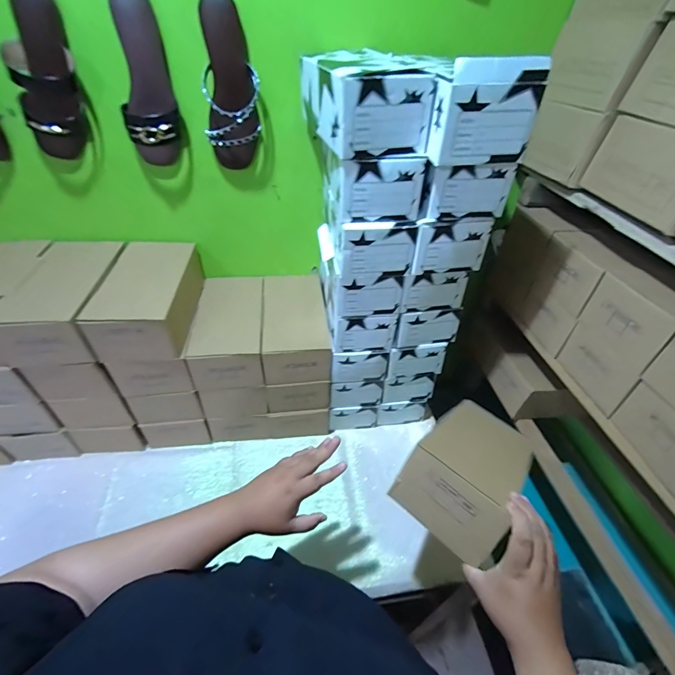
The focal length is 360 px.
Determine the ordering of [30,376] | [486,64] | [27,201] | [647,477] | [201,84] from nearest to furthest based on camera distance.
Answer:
[486,64], [647,477], [201,84], [30,376], [27,201]

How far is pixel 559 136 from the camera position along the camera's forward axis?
0.651 meters

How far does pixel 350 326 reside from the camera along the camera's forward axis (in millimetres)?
684

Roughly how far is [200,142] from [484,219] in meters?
0.532

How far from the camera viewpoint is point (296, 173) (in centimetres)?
74.7

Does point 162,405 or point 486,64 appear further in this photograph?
point 162,405

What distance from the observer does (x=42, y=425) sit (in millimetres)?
757

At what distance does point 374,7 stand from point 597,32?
36.9 centimetres

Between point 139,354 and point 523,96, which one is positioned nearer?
point 523,96

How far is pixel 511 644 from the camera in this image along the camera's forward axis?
1.266 feet

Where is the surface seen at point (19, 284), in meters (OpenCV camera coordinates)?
(-0.601, -0.100, 0.673)

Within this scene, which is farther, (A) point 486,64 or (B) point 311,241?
(B) point 311,241

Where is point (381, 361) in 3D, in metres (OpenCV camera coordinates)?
(0.094, 0.052, 0.761)

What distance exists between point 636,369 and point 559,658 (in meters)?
0.393

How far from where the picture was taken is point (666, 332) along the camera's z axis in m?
0.489

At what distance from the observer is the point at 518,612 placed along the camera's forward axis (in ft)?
1.290

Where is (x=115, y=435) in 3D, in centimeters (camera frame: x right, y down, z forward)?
(-50.5, 22.4, 81.1)

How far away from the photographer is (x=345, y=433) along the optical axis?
913 millimetres

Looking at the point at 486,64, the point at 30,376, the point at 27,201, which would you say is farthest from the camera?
the point at 27,201

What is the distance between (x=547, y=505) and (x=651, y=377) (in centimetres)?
53.8

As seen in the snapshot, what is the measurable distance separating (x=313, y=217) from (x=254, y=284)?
0.213m

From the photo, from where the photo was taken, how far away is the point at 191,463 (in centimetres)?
83.5

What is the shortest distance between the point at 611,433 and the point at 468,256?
0.376m
